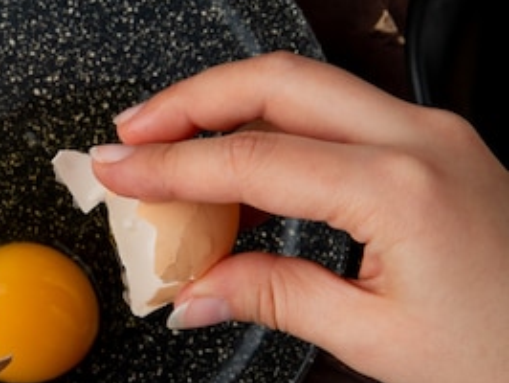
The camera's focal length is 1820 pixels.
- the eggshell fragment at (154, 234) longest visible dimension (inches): 2.0
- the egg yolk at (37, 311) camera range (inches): 21.3
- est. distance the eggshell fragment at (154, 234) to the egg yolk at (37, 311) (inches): 2.6
